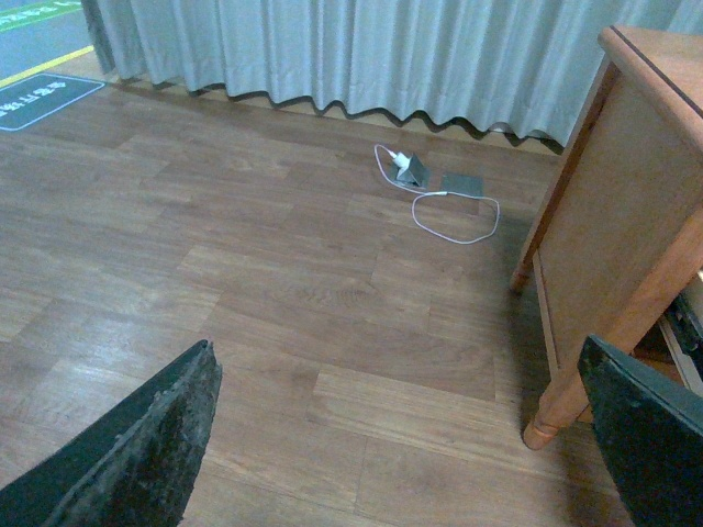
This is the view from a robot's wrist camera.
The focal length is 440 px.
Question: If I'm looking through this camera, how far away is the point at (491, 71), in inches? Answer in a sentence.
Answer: The camera is separated from the point at (491, 71) by 59.3 inches.

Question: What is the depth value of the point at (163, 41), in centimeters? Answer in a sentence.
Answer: In this image, the depth of the point at (163, 41) is roughly 160.0 centimeters.

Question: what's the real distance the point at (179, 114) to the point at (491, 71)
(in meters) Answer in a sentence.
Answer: The distance from the point at (179, 114) to the point at (491, 71) is 1.126 meters.

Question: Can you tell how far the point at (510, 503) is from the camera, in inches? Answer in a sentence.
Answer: The point at (510, 503) lies at roughly 24.8 inches from the camera.

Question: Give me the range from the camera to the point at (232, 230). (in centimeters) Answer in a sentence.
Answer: Looking through the camera, the point at (232, 230) is about 109.1 centimeters away.

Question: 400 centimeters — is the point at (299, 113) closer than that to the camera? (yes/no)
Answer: yes

